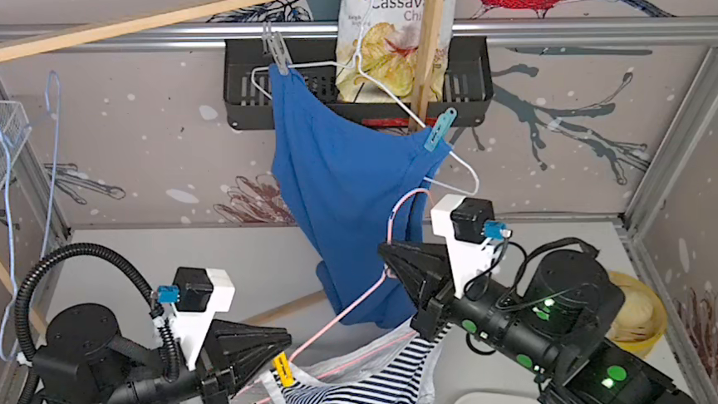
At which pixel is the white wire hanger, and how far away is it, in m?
(356, 62), 0.914 m
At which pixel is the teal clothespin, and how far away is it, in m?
(439, 134), 0.717 m
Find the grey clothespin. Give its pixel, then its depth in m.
(275, 41), 0.796 m
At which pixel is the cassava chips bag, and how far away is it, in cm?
(382, 22), 87.0 cm
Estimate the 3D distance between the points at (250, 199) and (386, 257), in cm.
66.0
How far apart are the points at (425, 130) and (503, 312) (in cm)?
27.0
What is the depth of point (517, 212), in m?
1.287
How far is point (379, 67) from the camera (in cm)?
89.5
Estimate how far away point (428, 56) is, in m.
0.791
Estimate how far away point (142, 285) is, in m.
0.519
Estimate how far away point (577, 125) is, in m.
1.152
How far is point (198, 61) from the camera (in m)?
1.025
